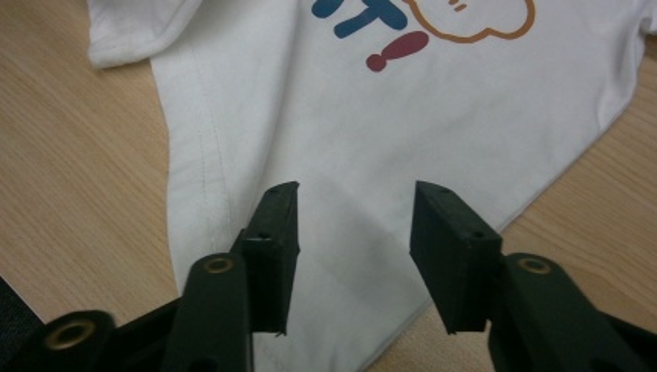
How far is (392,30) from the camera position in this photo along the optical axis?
16.9 cm

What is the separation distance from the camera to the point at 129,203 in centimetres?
13.4

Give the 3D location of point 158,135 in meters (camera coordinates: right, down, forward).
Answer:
(-0.072, -0.021, 0.144)

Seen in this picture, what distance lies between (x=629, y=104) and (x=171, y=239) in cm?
22.0

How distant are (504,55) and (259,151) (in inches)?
5.18

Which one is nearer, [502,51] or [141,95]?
[141,95]

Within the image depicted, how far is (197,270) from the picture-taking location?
65 millimetres

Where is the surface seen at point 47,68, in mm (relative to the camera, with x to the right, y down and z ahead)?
(-126, -52, 150)

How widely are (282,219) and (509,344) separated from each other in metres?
0.05

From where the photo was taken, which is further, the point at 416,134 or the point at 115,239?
the point at 416,134

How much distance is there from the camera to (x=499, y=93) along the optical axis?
0.16 m

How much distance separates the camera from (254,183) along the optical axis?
13.7 cm

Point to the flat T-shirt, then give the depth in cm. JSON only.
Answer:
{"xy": [349, 123], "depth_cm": 15.0}

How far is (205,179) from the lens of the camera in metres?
0.14

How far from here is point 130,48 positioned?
155 millimetres

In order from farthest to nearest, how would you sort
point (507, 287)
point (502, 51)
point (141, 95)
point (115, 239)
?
point (502, 51)
point (141, 95)
point (115, 239)
point (507, 287)

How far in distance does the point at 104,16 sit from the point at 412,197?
6.64 inches

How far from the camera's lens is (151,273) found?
0.13 meters
